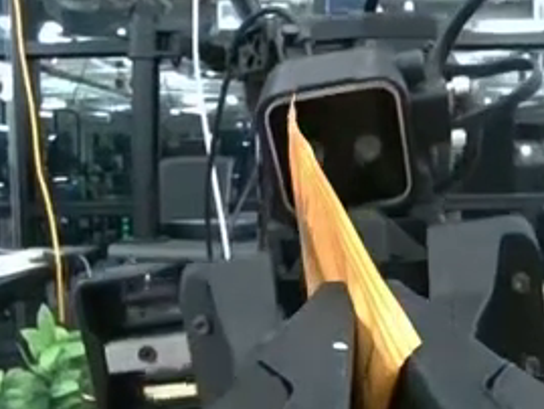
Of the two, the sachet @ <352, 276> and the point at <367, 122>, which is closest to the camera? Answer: the sachet @ <352, 276>
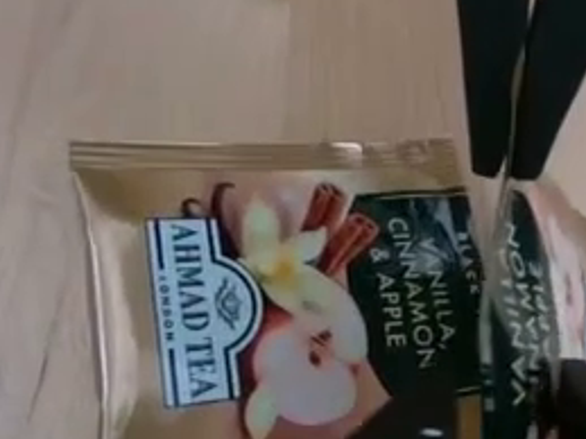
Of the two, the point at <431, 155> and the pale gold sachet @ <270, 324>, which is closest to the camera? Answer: the pale gold sachet @ <270, 324>
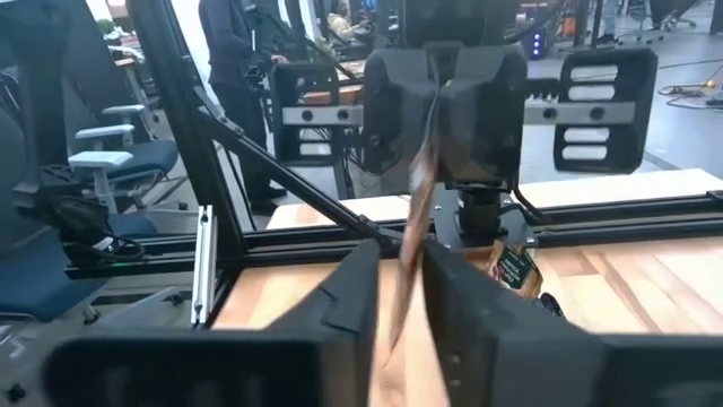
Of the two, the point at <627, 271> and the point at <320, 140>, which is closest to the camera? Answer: the point at <320, 140>
